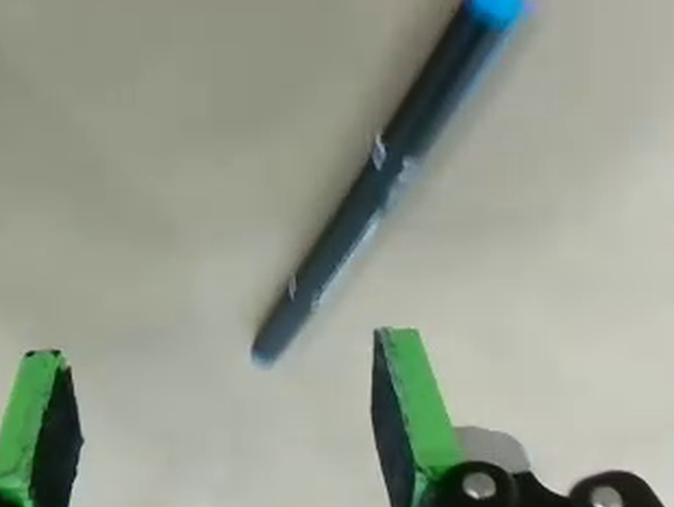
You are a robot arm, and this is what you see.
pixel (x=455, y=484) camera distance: 10.4 cm.
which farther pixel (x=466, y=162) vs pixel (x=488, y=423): Pixel (x=488, y=423).
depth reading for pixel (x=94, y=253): 20.7 cm.
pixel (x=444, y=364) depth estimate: 24.7 cm.
